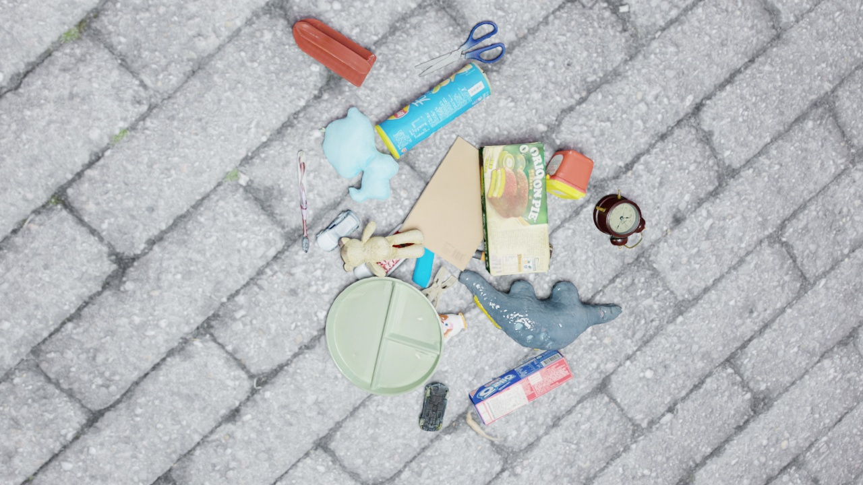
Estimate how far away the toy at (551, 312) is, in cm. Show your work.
Opposite edges: (472, 297), (621, 312)
Physical size parallel to the image plane ≈ 29.5 cm
Size in the image = √((621 - 472)² + (312 - 297)²) = 150 px
Focal length ≈ 620 px
Distance from the camera = focal length × physical size / size in the image = 620 × 29.5 / 150 = 121.9 cm
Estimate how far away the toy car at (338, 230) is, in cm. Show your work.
Opposite edges: (319, 248), (356, 214)
Physical size parallel to the image plane ≈ 9.1 cm
Size in the image = √((356 - 319)² + (248 - 214)²) = 50 px
Distance from the camera = focal length × physical size / size in the image = 620 × 9.1 / 50 = 112.8 cm
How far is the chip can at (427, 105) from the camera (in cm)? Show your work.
Opposite edges: (385, 143), (485, 75)
Physical size parallel to the image plane ≈ 21.8 cm
Size in the image = √((485 - 385)² + (143 - 75)²) = 121 px
Distance from the camera = focal length × physical size / size in the image = 620 × 21.8 / 121 = 111.7 cm
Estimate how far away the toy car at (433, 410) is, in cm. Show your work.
Opposite edges: (438, 382), (428, 431)
Physical size parallel to the image plane ≈ 10.0 cm
Size in the image = √((438 - 428)² + (431 - 382)²) = 50 px
Distance from the camera = focal length × physical size / size in the image = 620 × 10.0 / 50 = 124.0 cm
